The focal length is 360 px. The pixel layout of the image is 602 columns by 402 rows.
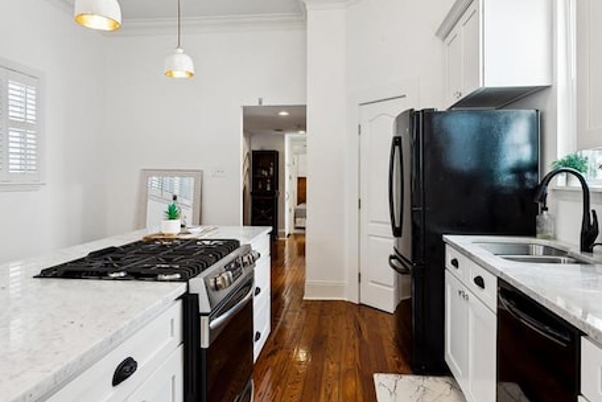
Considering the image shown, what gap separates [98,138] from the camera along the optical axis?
4.61 metres

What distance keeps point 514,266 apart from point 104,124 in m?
4.83

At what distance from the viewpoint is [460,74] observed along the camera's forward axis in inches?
102

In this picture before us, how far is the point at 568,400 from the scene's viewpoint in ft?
3.42

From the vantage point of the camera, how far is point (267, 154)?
828 cm

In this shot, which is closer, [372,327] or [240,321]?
[240,321]

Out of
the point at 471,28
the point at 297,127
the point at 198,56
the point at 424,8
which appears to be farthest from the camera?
the point at 297,127

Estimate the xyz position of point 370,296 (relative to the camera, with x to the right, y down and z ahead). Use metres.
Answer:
(0.70, 0.95, 3.74)

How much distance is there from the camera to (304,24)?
14.1ft

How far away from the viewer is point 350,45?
3777 millimetres

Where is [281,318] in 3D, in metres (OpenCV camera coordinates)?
(-0.18, 1.09, 3.51)

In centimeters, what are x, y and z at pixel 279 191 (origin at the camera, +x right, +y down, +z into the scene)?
(-50, -25, 835)

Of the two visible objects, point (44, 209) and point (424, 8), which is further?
point (44, 209)

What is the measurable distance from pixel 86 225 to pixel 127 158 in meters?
0.96

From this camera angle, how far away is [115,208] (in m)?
4.78

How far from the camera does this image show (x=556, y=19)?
2.05m

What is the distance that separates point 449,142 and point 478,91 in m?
0.41

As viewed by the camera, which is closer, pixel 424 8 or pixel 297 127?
pixel 424 8

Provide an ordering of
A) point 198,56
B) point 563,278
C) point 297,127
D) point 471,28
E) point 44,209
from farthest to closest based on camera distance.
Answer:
point 297,127 → point 198,56 → point 44,209 → point 471,28 → point 563,278

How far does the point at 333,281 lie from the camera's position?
3.96m

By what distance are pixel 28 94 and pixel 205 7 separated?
204 centimetres

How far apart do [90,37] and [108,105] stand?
82 centimetres

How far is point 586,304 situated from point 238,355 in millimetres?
1388
